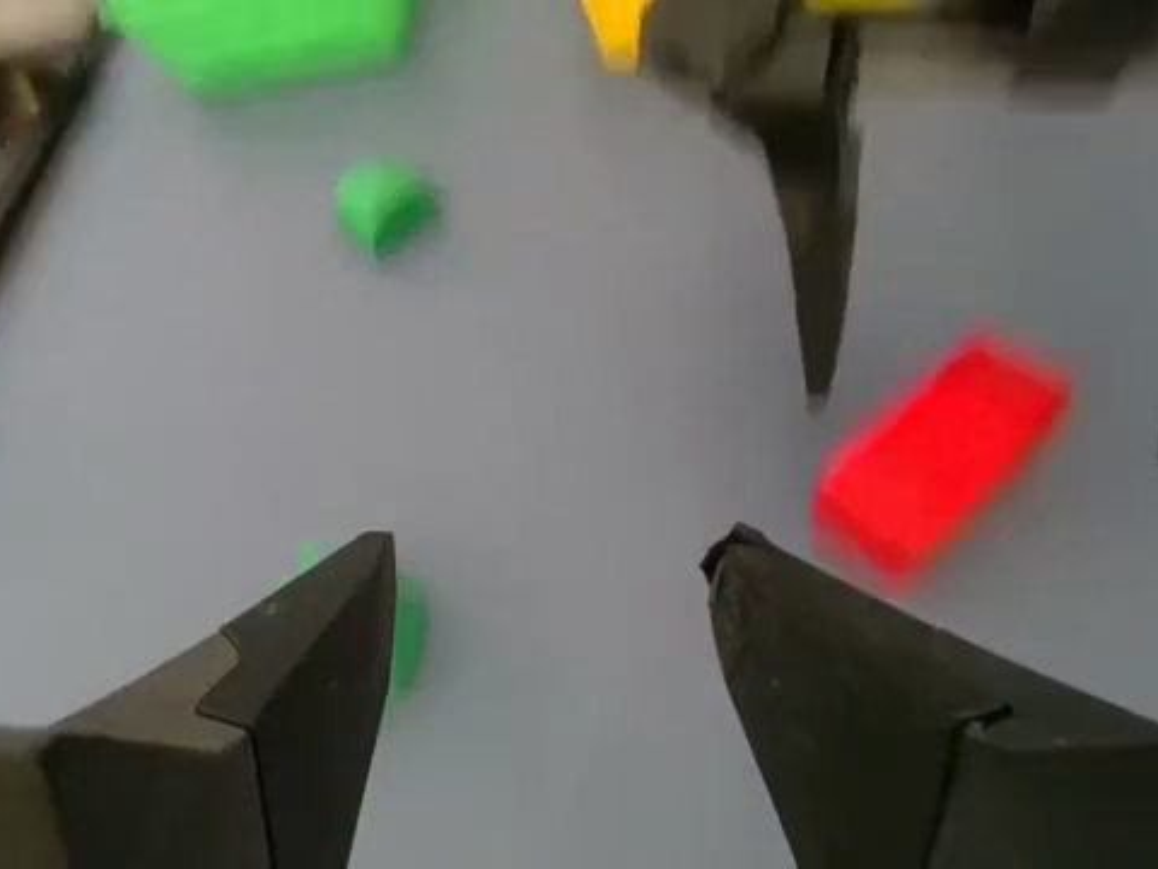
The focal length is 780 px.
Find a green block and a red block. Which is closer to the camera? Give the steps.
Green block: at (235, 47), depth: about 39.3 cm
Red block: at (915, 474), depth: about 18.7 cm
Compare the depths: 18.7 < 39.3
Answer: red block
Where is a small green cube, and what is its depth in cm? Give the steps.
Pixel: (389, 201)
Edge pixels: (349, 169), (414, 234)
Size in the image = sqrt((414 - 349)^2 + (234 - 169)^2) = 92 px
Actual size: about 3.7 cm
Distance = focal length * actual size / size in the image = 780 * 3.7 / 92 = 31.4 cm
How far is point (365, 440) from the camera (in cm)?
27.2
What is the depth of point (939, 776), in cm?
6.0
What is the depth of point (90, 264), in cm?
36.7
